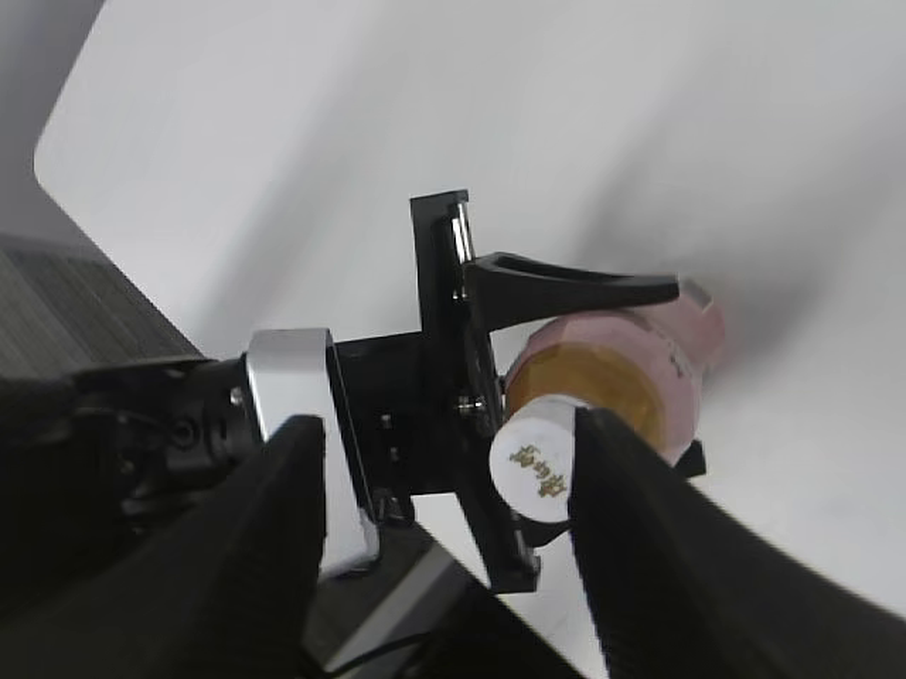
1. Please report the distance between the lens and the white cap located at (x=532, y=446). No need to be exact. Don't use digits.
Eighteen centimetres.
2. I need to center on the white cap located at (x=532, y=446). Shift left or right?
Right.
